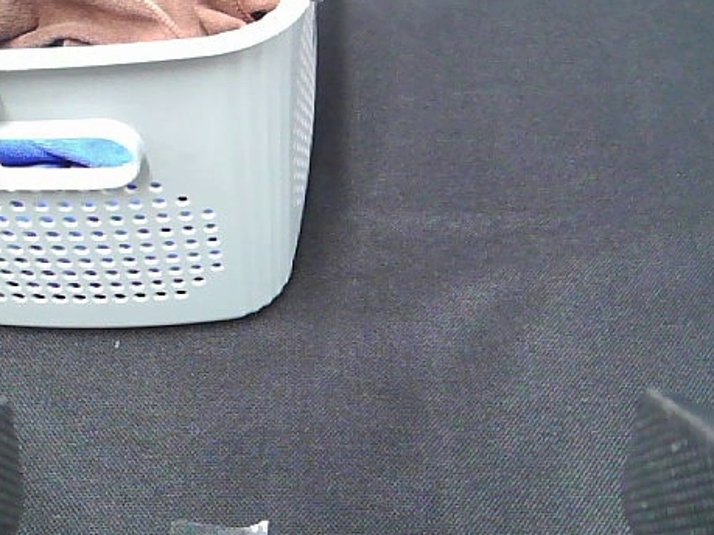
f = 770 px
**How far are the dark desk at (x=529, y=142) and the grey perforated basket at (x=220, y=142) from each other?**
279 millimetres.

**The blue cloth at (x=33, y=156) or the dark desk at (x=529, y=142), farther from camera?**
The dark desk.

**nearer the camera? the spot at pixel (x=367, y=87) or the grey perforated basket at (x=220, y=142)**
The grey perforated basket at (x=220, y=142).

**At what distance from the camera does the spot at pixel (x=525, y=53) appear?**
592 millimetres.

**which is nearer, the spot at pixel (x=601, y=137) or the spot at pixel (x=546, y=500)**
The spot at pixel (x=546, y=500).

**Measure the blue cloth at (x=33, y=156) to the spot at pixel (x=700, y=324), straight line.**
359 millimetres.

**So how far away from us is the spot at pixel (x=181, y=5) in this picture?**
487 millimetres.

